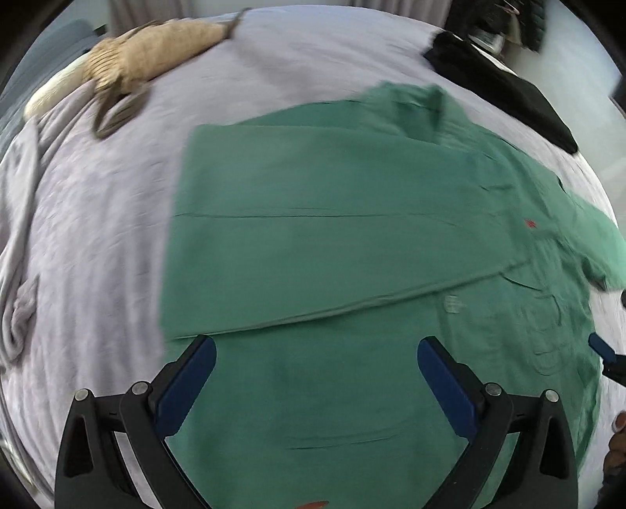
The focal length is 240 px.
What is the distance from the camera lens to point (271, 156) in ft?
0.693

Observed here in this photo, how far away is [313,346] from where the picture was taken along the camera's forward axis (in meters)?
0.158

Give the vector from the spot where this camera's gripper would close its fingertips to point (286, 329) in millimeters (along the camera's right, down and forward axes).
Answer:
(-18, 8, 30)

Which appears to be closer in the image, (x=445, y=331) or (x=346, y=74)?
(x=445, y=331)

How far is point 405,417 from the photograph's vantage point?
135 mm

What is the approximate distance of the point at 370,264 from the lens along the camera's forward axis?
0.179m

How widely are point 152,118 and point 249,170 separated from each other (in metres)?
0.279

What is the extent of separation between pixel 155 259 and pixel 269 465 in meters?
0.206

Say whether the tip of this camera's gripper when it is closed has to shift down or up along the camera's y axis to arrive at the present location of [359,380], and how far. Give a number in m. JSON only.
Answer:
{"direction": "down", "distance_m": 0.043}

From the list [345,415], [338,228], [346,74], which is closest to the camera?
[345,415]

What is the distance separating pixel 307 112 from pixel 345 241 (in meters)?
0.173

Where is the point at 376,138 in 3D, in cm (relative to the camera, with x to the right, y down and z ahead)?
(6.8, -13.8, 22.8)

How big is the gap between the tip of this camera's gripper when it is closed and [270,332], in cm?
4.2

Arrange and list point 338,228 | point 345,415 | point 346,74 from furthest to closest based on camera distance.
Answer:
point 346,74
point 338,228
point 345,415

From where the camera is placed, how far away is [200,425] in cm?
12.4

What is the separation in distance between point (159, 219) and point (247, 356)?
176mm

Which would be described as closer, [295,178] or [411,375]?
[411,375]

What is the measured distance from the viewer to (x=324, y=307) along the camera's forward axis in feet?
0.543

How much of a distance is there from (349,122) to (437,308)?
0.710ft

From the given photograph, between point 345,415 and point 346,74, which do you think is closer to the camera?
point 345,415

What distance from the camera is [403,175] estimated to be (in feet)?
0.699

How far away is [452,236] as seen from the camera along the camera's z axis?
0.190 meters

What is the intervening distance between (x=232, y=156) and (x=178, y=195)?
0.065 metres

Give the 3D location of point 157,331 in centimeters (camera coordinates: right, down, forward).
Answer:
(-13.6, 5.6, 17.4)

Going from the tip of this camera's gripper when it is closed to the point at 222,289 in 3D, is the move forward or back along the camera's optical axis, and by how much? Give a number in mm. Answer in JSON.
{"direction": "forward", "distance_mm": 33}

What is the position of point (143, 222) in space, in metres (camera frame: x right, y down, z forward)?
(-0.187, -0.048, 0.215)

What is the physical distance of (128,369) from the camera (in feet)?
0.520
